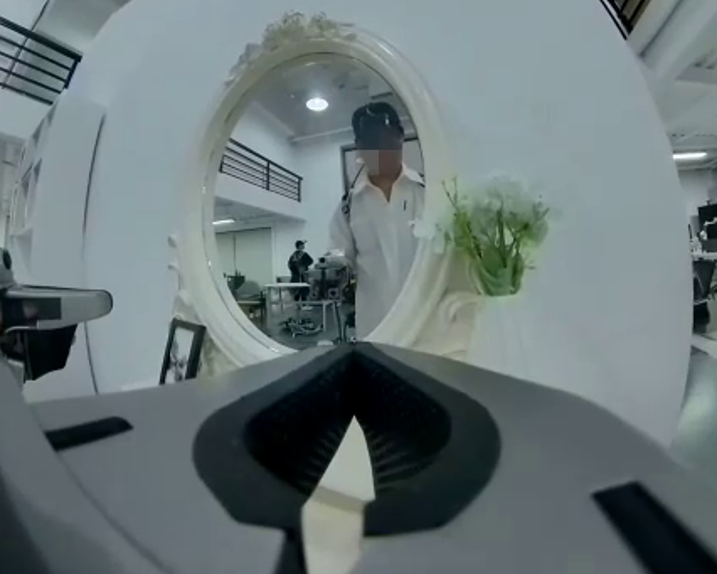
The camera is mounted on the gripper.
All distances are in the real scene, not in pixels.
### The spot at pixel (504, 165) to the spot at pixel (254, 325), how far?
approx. 20.2 inches

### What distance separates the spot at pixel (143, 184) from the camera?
approx. 23.2 inches

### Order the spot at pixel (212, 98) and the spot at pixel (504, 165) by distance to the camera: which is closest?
the spot at pixel (504, 165)

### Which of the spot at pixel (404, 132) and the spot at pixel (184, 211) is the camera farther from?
the spot at pixel (184, 211)

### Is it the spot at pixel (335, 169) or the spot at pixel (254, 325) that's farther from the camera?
the spot at pixel (254, 325)

